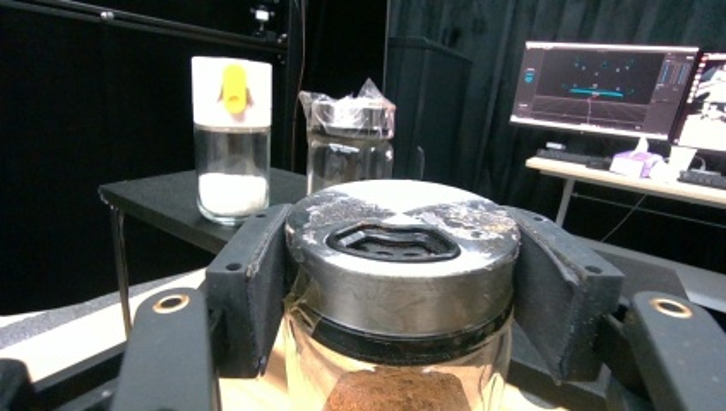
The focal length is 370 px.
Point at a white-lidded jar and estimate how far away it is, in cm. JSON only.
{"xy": [230, 81], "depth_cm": 25.7}
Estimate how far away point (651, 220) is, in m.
1.59
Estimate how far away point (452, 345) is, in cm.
7.1
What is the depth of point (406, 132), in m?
1.58
